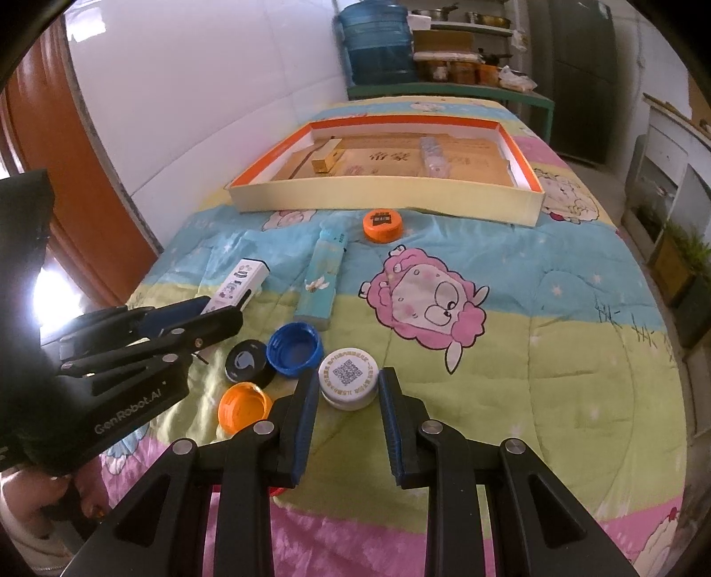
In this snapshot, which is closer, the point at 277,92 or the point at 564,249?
the point at 564,249

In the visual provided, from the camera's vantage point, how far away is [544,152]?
29.1 centimetres

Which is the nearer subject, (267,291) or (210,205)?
(267,291)

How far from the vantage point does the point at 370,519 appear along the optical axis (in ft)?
0.304

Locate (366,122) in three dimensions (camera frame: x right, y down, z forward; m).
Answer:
(0.025, -0.280, 0.355)

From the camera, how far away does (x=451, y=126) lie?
31.9 centimetres

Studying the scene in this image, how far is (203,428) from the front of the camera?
13.2 centimetres

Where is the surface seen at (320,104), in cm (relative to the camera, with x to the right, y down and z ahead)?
(-8.6, -57.8, 63.5)

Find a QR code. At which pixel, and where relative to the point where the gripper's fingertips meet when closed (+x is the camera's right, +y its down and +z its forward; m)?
(349,381), offset (-0.002, -0.001, -0.006)

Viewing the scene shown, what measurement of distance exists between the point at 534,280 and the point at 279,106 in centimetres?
57.6

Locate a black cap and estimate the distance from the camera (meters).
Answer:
[244, 362], 0.143 meters

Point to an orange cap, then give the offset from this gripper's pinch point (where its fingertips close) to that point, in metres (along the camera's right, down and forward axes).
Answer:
[243, 406], offset (-0.059, 0.019, 0.004)

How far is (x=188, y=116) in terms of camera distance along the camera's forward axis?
0.864 ft

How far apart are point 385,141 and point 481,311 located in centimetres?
29.9

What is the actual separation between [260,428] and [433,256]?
0.505ft

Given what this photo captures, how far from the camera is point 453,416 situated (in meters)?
0.116

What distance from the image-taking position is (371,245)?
20.1 centimetres

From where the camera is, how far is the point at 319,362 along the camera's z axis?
142mm

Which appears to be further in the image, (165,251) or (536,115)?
(536,115)

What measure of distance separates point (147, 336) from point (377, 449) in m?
0.148
